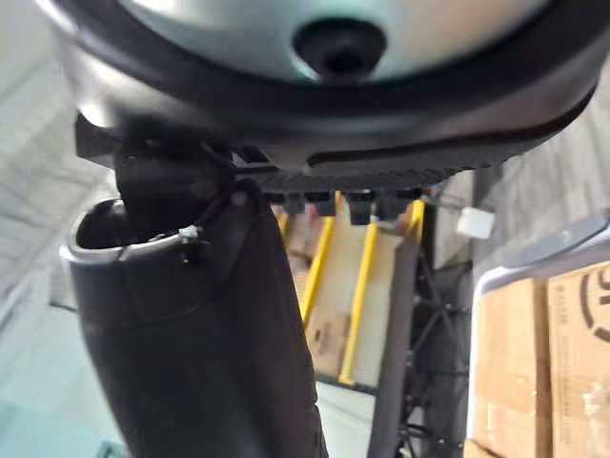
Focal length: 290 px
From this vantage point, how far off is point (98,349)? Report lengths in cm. 5.2 centimeters or so.
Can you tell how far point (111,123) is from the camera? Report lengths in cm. Close to 5.5 centimeters.
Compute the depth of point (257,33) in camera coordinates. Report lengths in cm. Approximately 4.3 centimeters.
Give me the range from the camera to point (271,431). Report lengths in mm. Maybe 66 millimeters.
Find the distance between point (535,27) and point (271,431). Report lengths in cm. About 9.3 centimeters.
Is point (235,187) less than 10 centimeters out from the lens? yes
